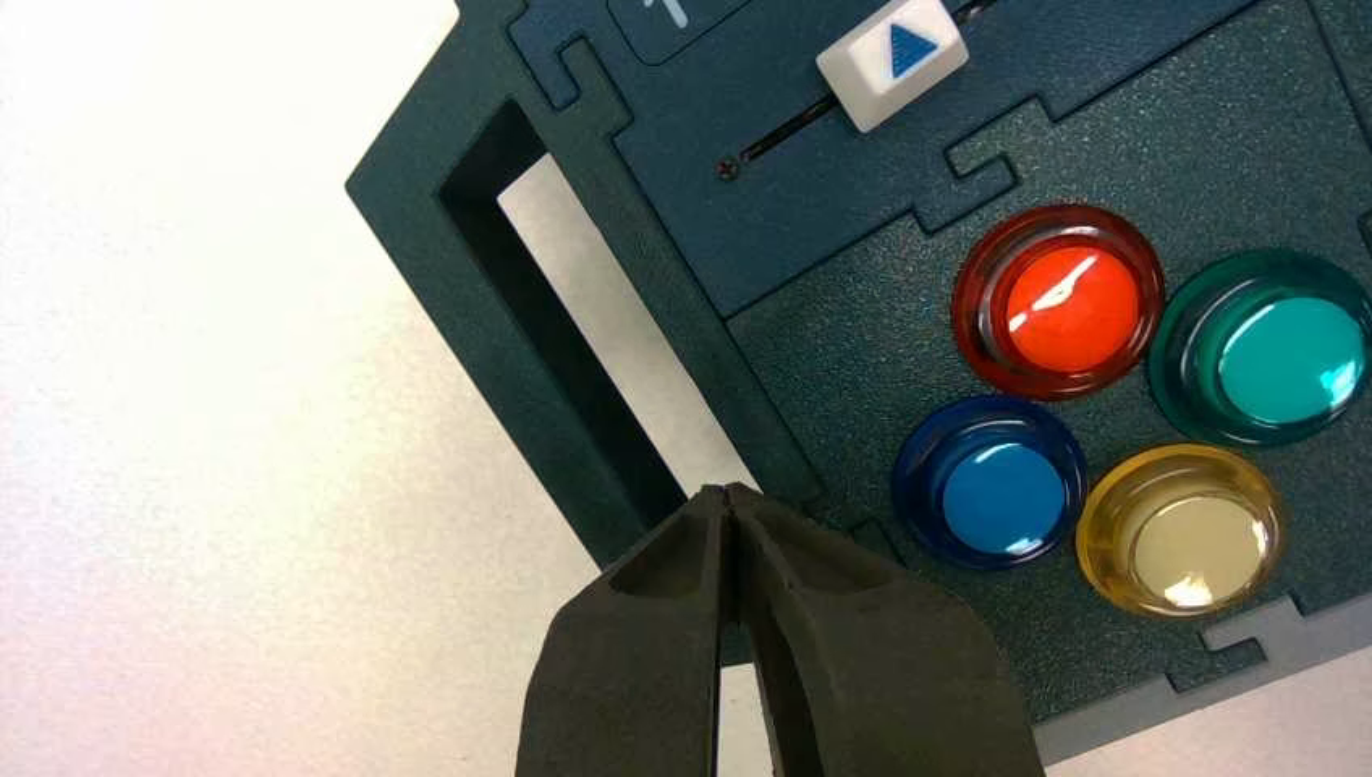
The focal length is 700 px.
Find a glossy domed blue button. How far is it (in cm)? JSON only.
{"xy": [987, 478], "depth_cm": 11.4}
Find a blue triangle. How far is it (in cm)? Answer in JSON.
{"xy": [916, 47], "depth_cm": 9.9}
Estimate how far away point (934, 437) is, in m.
0.117
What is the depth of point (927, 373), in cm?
11.8
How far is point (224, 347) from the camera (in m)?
0.209
